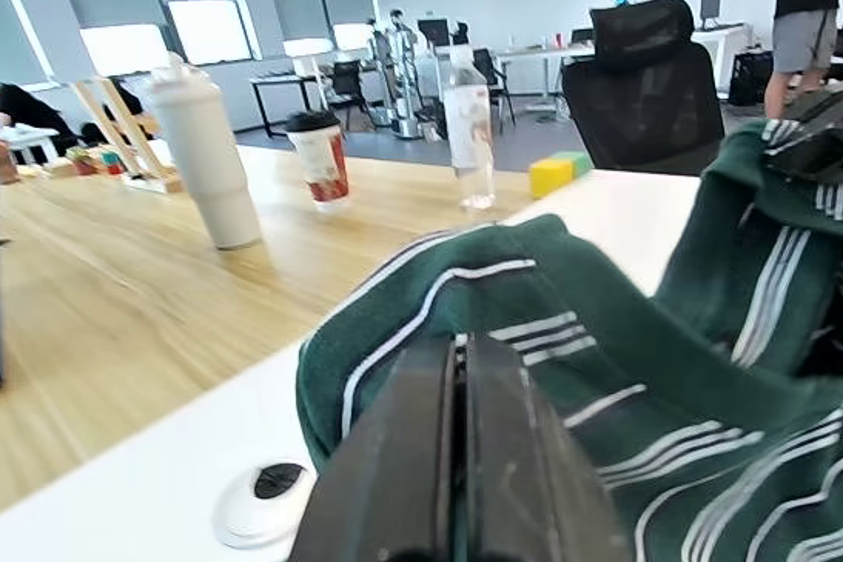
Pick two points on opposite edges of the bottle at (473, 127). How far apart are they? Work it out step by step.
Physical span ≈ 5.8 cm
Edge pixels: (447, 129), (490, 126)
Span in pixels = √((490 - 447)² + (129 - 126)²) = 43 px
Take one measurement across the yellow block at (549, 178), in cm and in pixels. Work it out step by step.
Physical span ≈ 5.8 cm
Edge pixels: (530, 178), (572, 178)
Span in pixels = 572 - 530 = 42 px
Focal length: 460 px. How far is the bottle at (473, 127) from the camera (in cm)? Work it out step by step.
Depth = focal length · physical span / span in pixels = 460 · 5.8 / 43 = 62.0 cm
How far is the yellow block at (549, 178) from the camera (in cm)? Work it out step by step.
Depth = focal length · physical span / span in pixels = 460 · 5.8 / 42 = 63.5 cm
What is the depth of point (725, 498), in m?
0.111
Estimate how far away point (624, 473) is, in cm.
10.4
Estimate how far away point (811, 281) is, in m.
0.152
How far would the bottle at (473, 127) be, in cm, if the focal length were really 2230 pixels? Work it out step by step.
Depth = focal length · physical span / span in pixels = 2230 · 5.8 / 43 = 300.8 cm
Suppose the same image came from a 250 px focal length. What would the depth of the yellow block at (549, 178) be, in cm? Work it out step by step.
Depth = focal length · physical span / span in pixels = 250 · 5.8 / 42 = 34.5 cm
